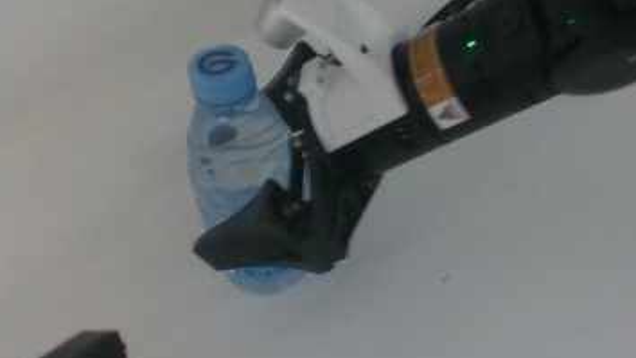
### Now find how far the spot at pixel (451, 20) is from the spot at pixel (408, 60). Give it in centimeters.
2.9

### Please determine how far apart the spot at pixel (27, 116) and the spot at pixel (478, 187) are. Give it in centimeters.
36.6

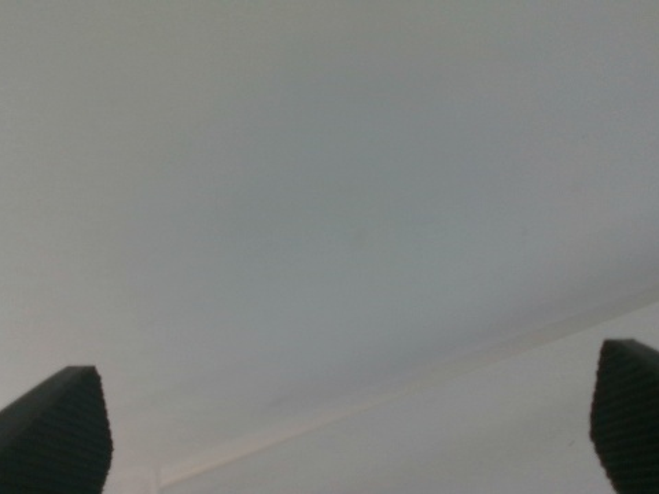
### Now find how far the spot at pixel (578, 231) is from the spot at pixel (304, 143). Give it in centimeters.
35.0

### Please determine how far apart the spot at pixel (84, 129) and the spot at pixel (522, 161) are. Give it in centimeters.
42.2

